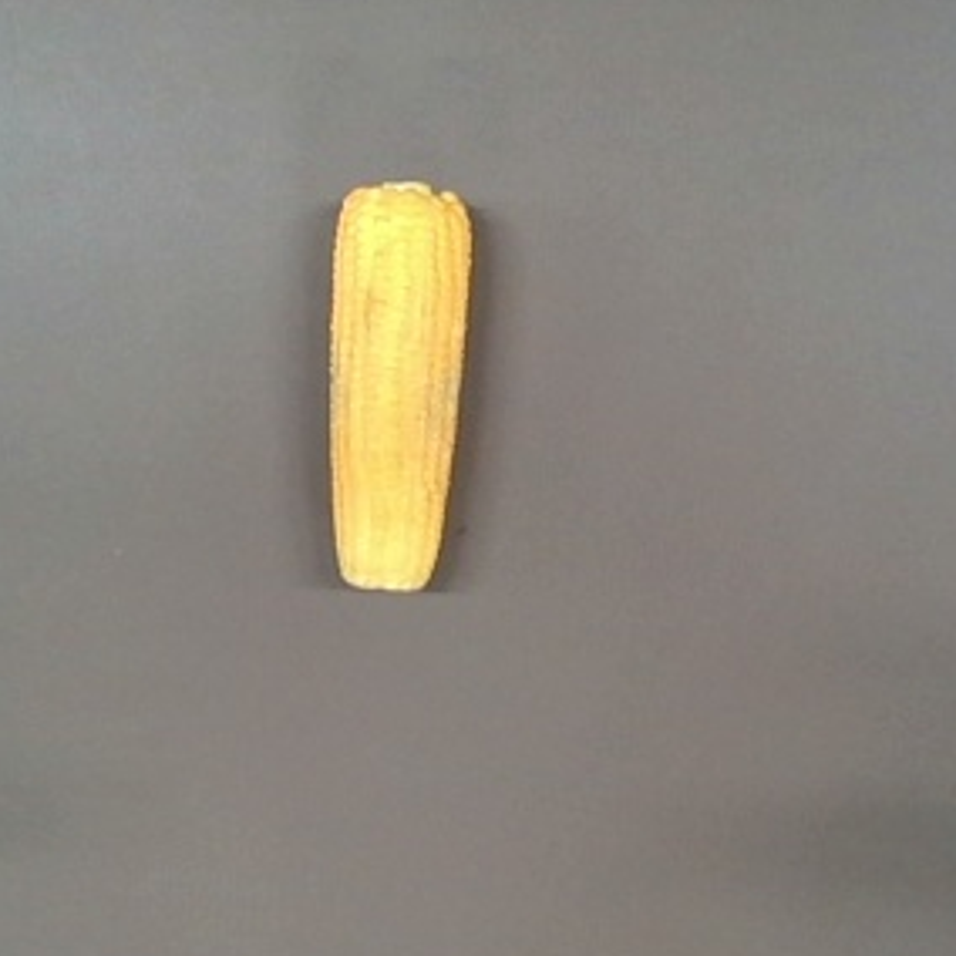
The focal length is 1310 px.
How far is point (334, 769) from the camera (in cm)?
57.2
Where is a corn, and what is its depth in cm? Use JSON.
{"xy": [398, 304], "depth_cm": 48.1}
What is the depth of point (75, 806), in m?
0.581
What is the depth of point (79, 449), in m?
0.543
